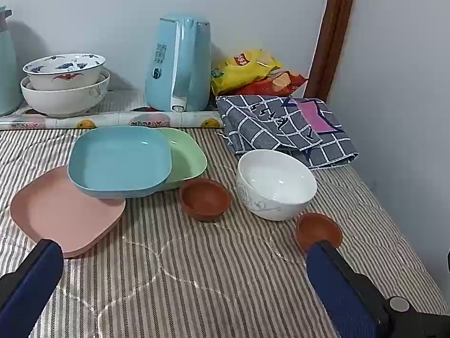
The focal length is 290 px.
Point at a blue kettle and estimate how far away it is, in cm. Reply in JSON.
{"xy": [178, 77], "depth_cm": 51.7}
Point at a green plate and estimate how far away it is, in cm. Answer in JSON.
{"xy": [189, 159], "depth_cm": 49.6}
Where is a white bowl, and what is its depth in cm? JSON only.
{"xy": [273, 185], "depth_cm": 44.2}
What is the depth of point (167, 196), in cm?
42.7
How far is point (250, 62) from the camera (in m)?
0.657
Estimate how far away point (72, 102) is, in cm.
51.4
